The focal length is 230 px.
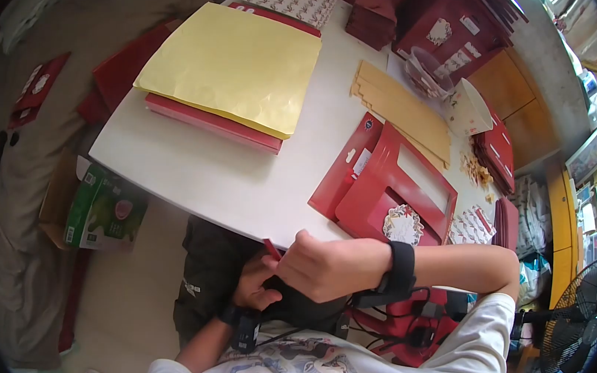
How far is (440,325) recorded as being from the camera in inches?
21.37

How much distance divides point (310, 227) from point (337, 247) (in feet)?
0.252

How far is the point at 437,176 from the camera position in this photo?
0.353 m

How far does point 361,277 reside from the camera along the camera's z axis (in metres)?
0.191

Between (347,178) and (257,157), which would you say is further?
(347,178)

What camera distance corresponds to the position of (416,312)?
1.902 ft

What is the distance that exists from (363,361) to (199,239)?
30.1 cm

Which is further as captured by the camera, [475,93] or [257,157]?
[475,93]

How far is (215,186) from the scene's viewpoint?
0.777 feet

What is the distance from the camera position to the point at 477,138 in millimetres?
447

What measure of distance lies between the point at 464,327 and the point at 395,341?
1.572ft

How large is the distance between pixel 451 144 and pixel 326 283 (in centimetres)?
43.3

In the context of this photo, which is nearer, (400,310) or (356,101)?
(356,101)

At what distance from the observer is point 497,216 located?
41.5 centimetres

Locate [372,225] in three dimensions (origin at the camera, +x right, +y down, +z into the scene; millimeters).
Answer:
(93, 50, 272)

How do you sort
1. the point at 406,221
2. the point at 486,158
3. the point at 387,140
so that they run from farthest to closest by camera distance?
1. the point at 486,158
2. the point at 387,140
3. the point at 406,221

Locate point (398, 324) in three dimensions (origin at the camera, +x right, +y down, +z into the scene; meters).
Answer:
(0.306, 0.427, 0.555)

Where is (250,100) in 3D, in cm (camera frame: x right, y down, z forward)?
(-5.3, -9.6, 23.6)

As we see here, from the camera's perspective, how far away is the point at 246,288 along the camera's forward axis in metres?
0.270

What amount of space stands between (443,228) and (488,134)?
38.4cm

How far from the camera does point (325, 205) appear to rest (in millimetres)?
277

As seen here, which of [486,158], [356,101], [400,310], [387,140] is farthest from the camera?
[400,310]

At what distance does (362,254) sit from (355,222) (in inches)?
3.25
